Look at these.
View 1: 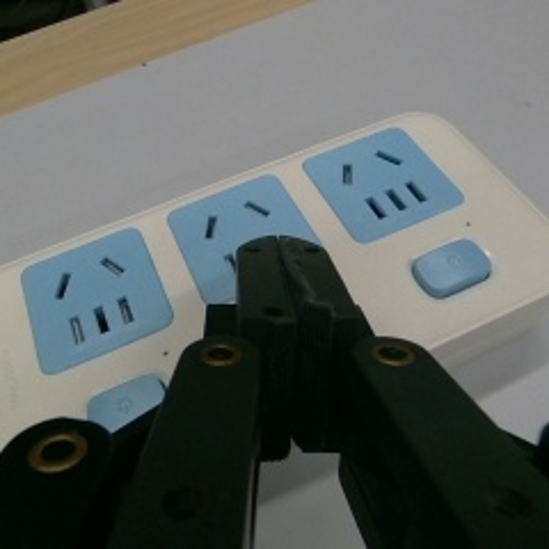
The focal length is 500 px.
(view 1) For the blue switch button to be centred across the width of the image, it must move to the left.
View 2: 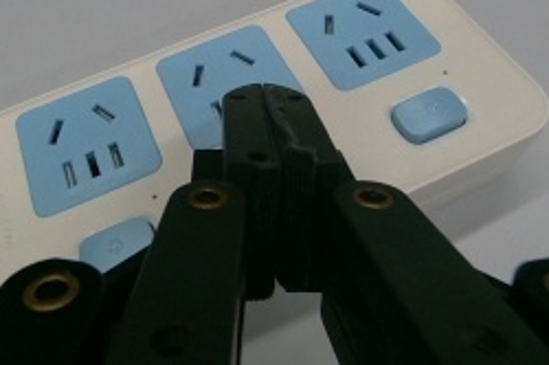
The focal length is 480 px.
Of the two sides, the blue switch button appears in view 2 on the right.
